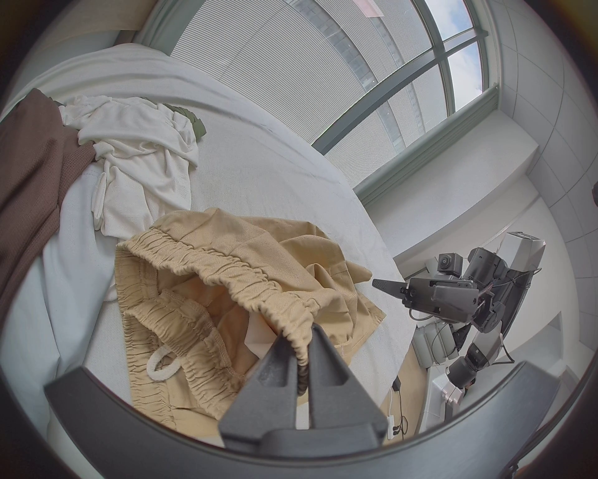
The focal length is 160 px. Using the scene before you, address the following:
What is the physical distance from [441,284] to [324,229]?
0.315 metres

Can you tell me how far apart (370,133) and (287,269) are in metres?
1.676

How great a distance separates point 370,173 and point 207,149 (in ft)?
6.048

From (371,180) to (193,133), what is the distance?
1839 mm

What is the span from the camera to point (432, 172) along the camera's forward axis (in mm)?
1535

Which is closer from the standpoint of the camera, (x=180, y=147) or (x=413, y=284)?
(x=180, y=147)

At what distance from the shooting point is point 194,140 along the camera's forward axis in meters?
0.223

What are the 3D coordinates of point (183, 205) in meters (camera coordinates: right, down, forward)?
(-0.132, -0.040, 0.159)

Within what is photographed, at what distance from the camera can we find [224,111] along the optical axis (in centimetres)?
40.4

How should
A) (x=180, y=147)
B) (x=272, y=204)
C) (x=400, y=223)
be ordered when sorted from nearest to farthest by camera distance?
1. (x=180, y=147)
2. (x=272, y=204)
3. (x=400, y=223)

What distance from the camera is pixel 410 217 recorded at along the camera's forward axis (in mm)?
1686

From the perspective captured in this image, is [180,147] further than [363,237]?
No

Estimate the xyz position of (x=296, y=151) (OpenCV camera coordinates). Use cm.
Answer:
(-1.1, -42.8, 71.7)

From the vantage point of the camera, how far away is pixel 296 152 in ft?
2.270

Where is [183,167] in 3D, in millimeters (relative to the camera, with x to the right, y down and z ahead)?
(-153, -96, 175)

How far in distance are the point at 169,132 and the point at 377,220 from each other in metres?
2.135

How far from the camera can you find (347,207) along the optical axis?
0.794 metres

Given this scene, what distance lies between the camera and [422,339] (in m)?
1.642

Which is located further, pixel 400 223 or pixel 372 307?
pixel 400 223

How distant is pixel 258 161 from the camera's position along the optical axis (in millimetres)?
392

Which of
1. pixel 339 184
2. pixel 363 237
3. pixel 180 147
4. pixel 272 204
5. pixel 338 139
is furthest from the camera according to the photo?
pixel 338 139

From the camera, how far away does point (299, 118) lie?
43.49 inches

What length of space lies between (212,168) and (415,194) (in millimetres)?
2153
